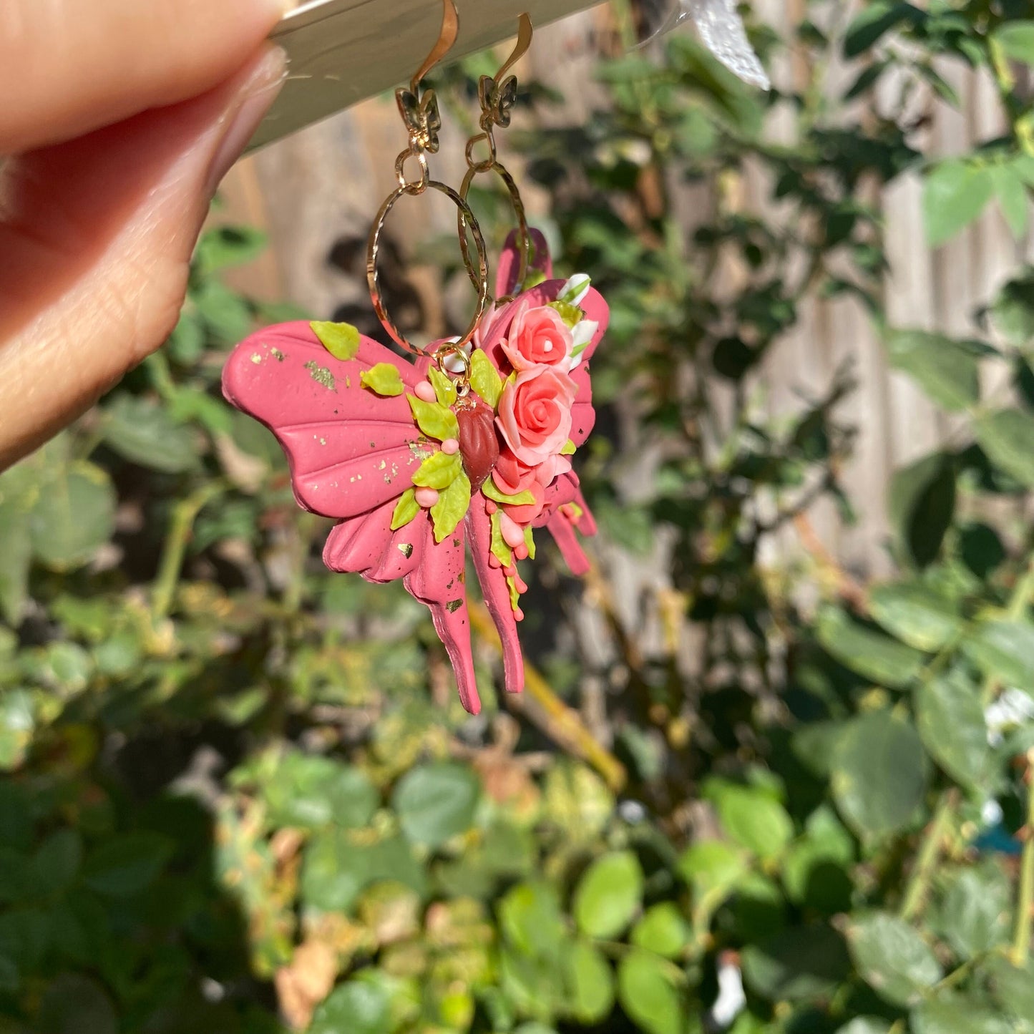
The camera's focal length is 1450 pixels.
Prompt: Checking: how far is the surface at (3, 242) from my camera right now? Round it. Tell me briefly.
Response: 5 in, roughly.

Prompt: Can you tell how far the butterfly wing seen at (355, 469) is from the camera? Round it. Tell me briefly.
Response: Depth: 5 in.

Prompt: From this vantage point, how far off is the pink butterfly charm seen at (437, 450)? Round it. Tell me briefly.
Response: About 5 in from the camera.

